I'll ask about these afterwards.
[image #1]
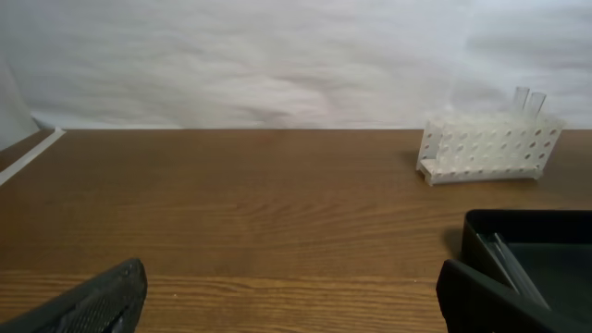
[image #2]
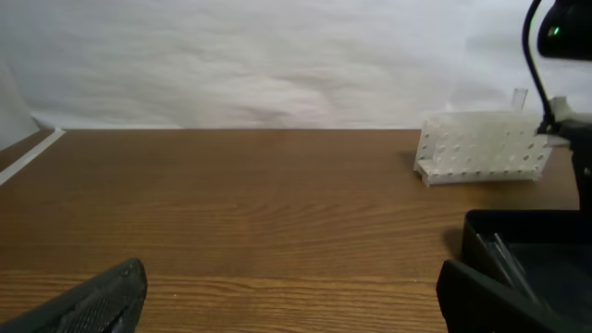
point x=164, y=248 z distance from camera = 0.35 m.
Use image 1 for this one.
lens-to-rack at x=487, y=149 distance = 0.43 m.
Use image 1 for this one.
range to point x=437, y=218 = 0.39 m.
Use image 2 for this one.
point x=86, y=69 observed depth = 0.61 m.
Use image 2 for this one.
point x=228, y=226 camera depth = 0.38 m.
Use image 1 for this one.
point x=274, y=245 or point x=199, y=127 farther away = Point x=199, y=127.
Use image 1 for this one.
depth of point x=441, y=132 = 0.43 m.
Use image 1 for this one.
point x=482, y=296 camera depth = 0.07 m.
